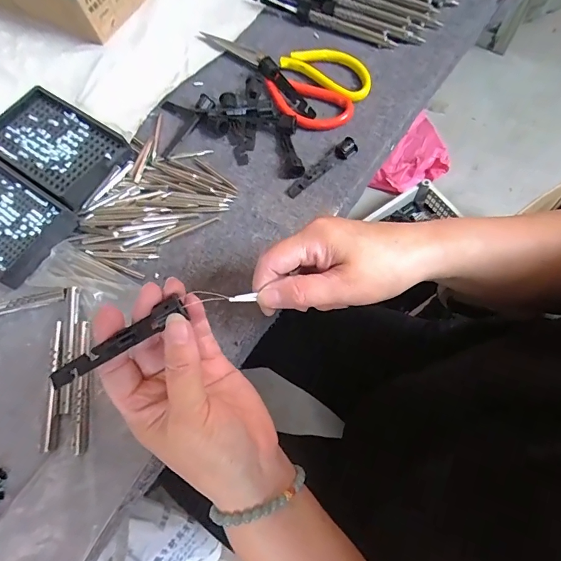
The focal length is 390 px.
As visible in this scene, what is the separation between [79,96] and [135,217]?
0.616 ft

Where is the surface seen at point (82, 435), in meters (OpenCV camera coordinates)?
(-0.161, 0.127, 0.316)

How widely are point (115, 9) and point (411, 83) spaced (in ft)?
1.190

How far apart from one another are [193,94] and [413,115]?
0.251m

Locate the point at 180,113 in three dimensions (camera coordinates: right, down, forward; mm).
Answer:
(-111, -187, 447)

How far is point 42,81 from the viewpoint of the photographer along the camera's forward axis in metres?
0.474

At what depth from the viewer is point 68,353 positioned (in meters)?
0.340

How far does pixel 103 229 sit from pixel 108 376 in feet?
0.660

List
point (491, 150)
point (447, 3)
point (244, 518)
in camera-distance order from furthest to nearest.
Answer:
1. point (491, 150)
2. point (447, 3)
3. point (244, 518)

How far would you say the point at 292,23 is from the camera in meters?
0.484

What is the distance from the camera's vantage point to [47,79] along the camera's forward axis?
0.475m

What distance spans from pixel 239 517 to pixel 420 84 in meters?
0.459

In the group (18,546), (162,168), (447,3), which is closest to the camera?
(18,546)

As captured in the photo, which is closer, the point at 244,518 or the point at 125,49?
the point at 244,518

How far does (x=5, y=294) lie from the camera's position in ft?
1.215

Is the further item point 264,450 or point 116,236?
point 116,236

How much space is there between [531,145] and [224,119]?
43.44 inches

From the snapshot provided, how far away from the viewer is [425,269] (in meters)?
0.247

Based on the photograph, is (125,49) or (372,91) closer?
(372,91)

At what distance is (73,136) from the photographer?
425mm

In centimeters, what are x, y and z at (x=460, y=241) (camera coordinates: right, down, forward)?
(12.0, -2.6, 25.3)

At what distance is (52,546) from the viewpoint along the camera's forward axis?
0.946ft

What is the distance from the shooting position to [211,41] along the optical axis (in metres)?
0.482
